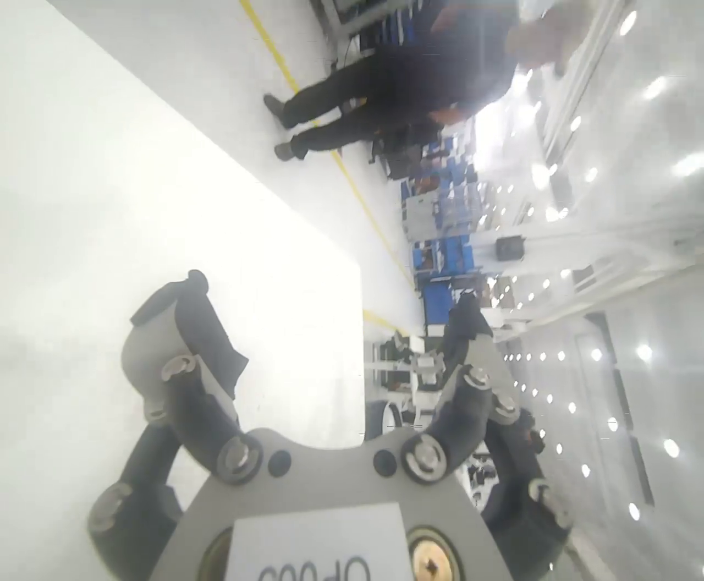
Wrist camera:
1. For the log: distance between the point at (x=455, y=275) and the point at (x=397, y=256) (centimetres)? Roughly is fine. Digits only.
167
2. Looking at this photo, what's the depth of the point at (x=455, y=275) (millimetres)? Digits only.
5426
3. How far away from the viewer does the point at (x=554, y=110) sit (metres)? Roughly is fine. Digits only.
4.36
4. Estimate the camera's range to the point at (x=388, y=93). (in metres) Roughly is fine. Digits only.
1.35
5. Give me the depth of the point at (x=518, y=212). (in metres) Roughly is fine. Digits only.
5.12
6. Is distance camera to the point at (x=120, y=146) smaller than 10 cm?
no
